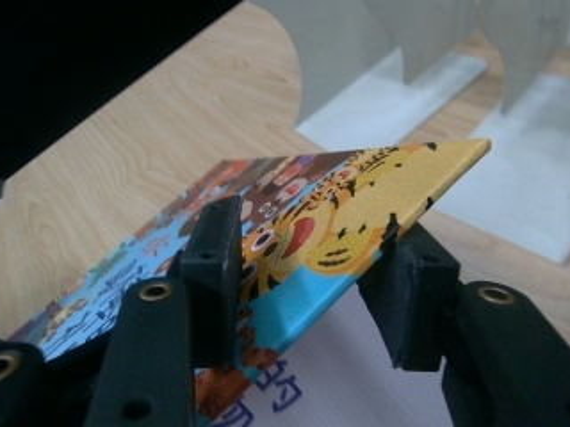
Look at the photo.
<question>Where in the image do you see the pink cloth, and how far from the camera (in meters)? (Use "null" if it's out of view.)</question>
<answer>null</answer>
<question>Less than 0.1 meters from the camera: is that where the white page at (332, 381) is? (Y/N)
(Use "null" if it's out of view.)</question>
<answer>N</answer>
